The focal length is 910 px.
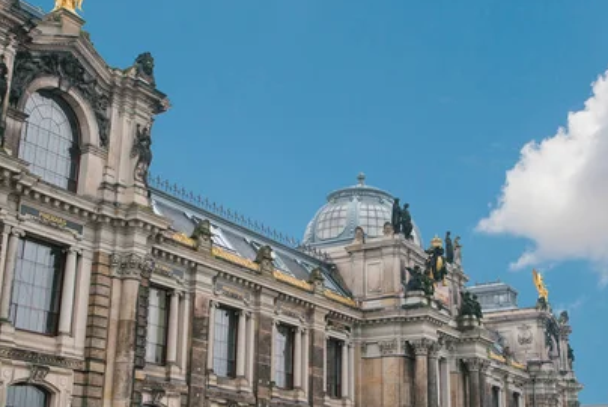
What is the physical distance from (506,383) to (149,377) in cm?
4295

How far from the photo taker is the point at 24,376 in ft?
107

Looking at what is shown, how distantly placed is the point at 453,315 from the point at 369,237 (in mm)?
8216

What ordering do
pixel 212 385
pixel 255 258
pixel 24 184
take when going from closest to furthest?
pixel 24 184 → pixel 212 385 → pixel 255 258

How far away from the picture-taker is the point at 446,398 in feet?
191

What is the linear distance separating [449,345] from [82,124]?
32.4m

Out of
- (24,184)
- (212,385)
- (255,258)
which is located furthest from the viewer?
(255,258)

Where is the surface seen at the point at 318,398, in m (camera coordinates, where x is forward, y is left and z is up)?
(50.34, -0.80, -10.73)

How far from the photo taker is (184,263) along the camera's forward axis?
42.0 metres

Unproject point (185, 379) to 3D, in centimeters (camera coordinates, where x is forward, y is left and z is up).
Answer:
(4118, 525, -782)

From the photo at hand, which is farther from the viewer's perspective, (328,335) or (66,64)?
(328,335)

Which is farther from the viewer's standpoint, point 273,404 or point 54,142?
point 273,404

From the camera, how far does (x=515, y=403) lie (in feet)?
251

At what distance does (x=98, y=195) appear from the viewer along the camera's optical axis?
36.3 m

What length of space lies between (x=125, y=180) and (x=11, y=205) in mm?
6000

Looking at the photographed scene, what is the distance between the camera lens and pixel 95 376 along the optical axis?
34.4 m

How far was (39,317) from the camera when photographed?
33865 millimetres

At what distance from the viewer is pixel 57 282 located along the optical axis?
34.7 meters

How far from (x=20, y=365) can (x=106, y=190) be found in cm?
752

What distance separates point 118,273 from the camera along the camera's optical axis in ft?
117

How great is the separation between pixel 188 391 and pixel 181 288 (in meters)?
4.56

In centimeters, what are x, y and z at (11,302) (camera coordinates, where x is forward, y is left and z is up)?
(3268, 1025, -345)

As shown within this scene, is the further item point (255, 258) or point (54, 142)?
point (255, 258)
